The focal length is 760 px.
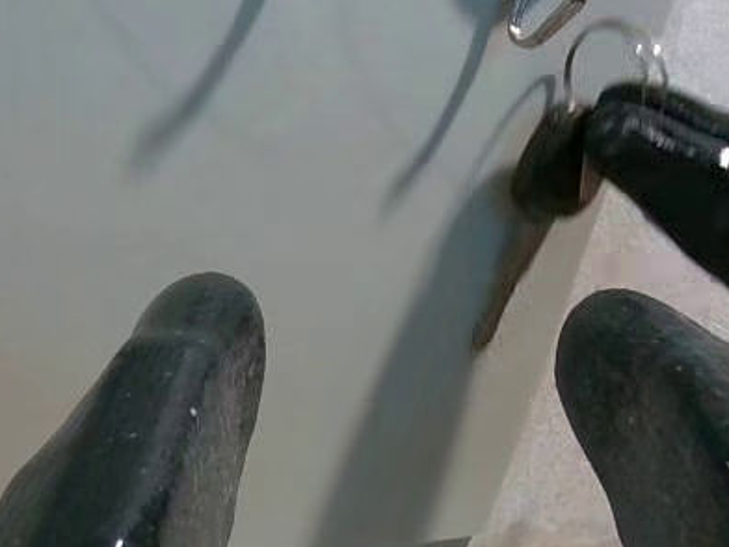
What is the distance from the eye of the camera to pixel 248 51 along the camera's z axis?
0.507ft

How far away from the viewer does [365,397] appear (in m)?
0.208

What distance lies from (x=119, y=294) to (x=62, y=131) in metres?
0.037

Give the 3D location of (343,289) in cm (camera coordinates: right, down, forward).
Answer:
(-0.5, 0.4, 19.0)

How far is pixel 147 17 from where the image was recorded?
0.467 ft

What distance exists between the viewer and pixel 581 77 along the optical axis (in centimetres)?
20.4

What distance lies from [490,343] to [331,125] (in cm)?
8.8

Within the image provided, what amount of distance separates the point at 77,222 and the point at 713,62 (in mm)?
196

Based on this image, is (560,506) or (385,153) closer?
(385,153)

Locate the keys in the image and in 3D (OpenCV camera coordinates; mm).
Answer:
(553, 170), at (50, -27, 198)

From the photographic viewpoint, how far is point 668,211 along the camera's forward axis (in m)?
0.175

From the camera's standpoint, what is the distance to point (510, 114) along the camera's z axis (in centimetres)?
19.6

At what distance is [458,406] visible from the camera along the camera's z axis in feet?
0.750

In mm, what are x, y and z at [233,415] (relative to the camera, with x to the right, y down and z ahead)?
(-15, 16, 86)

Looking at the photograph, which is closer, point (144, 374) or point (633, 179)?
point (144, 374)

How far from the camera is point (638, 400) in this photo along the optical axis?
0.082m

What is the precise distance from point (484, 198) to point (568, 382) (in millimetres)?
106

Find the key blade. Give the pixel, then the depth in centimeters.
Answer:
(506, 274), 21.7 centimeters

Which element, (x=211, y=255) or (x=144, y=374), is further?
(x=211, y=255)
